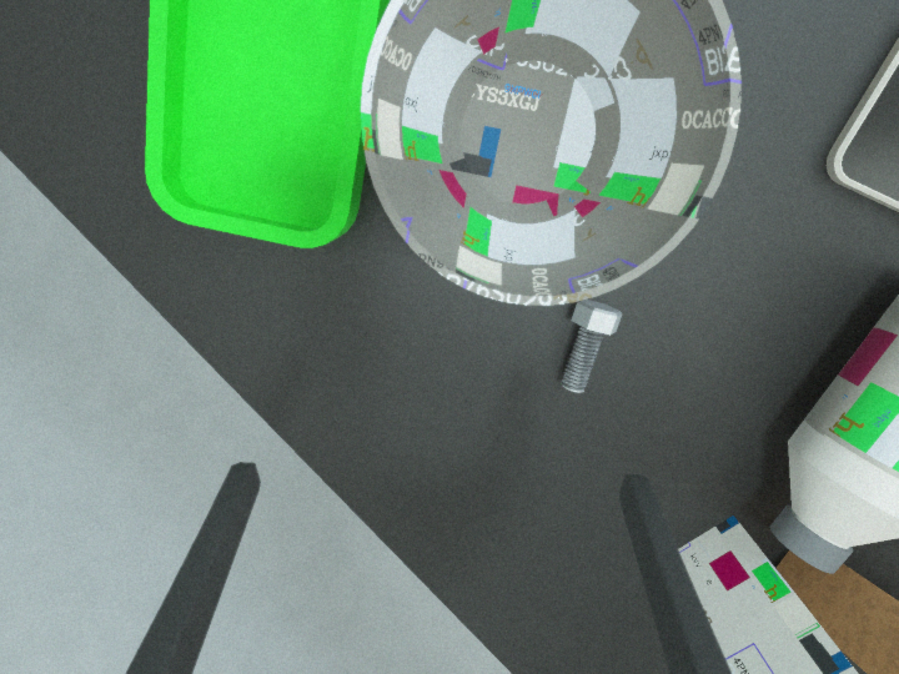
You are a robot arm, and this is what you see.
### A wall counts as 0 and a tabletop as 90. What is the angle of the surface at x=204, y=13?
90°

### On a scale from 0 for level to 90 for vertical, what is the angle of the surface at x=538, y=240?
56°

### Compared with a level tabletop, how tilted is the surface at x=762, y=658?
79°

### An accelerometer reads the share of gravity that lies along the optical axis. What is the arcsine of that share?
73°

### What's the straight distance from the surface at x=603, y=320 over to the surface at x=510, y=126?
0.09 m

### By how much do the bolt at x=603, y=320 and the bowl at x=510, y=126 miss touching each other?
0.03 m

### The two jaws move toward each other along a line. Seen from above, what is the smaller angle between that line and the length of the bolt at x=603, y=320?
78°

